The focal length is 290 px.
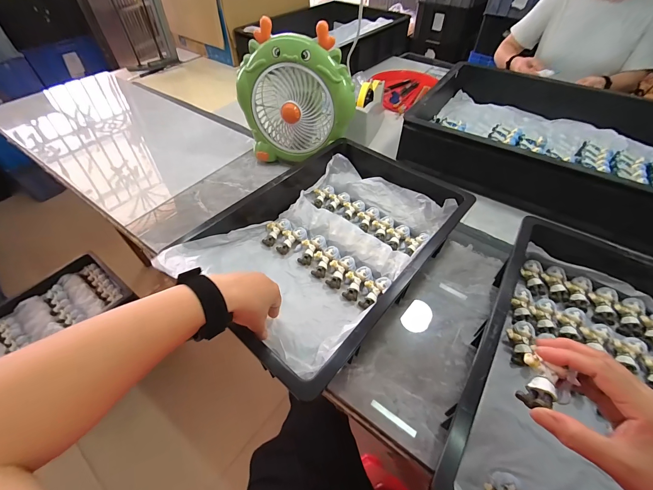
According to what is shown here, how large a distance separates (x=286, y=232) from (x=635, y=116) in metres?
0.764

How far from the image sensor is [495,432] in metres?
0.364

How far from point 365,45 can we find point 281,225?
83.2 cm

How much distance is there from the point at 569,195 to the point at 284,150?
23.16 inches

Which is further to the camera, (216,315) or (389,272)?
(389,272)

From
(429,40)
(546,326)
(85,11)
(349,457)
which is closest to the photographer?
(546,326)

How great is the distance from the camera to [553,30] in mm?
959

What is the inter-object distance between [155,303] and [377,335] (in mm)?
322

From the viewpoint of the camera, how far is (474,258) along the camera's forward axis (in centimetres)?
54.9

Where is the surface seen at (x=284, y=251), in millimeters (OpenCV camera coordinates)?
(-78, 12, 533)

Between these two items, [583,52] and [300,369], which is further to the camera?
[583,52]

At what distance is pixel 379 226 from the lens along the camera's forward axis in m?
0.571

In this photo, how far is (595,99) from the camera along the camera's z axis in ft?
2.160

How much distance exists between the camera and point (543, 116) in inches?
30.48

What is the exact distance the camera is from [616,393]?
23.3 cm

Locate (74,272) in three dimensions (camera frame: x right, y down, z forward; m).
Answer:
(-1.001, 0.110, 1.151)

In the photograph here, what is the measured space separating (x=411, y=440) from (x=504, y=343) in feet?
0.651

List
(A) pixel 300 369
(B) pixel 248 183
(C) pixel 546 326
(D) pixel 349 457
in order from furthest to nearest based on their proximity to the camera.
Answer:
(B) pixel 248 183 > (D) pixel 349 457 > (C) pixel 546 326 > (A) pixel 300 369

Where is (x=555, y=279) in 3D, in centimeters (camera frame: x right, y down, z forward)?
(36.5, 5.6, 47.7)

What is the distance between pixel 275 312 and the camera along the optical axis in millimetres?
413

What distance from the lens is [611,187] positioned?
498mm

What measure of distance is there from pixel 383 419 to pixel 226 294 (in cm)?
26.8
